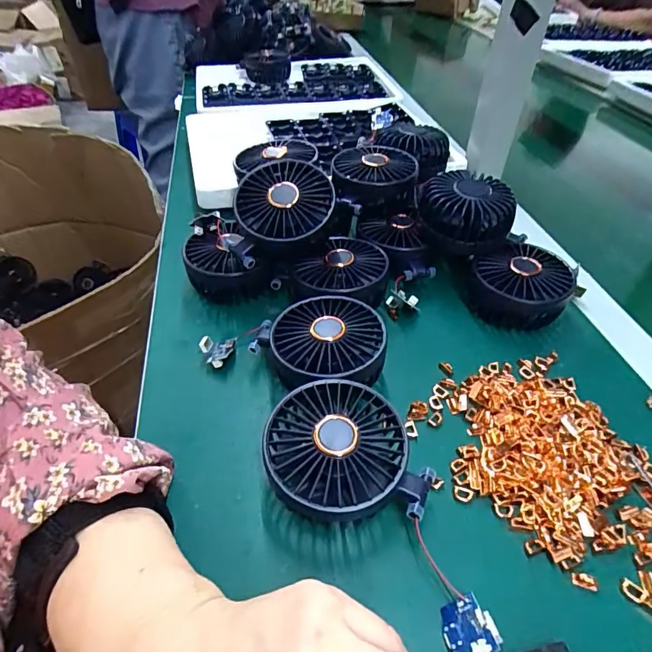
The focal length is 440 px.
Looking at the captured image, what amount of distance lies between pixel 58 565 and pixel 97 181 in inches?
41.53

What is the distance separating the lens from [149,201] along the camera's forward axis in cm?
103.7

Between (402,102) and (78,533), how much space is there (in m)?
0.979

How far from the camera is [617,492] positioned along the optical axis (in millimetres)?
289

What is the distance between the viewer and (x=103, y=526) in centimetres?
20.6

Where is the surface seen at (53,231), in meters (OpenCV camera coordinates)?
(-0.764, -0.265, 1.243)

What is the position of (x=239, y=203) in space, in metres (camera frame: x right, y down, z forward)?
(-0.077, -0.109, 0.393)

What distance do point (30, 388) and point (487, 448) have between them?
0.961 ft

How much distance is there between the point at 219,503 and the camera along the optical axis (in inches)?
11.06

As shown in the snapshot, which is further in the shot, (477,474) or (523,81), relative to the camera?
(523,81)

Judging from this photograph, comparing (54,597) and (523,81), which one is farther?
(523,81)

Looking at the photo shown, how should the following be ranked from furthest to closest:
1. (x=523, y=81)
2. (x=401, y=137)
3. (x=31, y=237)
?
1. (x=31, y=237)
2. (x=523, y=81)
3. (x=401, y=137)

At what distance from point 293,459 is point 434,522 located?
100 millimetres

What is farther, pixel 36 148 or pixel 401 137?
pixel 36 148

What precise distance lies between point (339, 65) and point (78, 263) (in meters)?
0.941

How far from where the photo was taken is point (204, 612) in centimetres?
17.4

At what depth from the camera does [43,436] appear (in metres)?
0.231

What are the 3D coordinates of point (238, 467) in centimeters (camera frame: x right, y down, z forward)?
(-5.9, 9.6, 30.0)

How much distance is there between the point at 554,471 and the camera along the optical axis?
29.3cm

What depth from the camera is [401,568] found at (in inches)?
10.24

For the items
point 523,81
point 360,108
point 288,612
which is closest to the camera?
point 288,612

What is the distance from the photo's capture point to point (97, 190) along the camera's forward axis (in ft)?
3.504

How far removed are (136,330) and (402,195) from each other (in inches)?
16.08
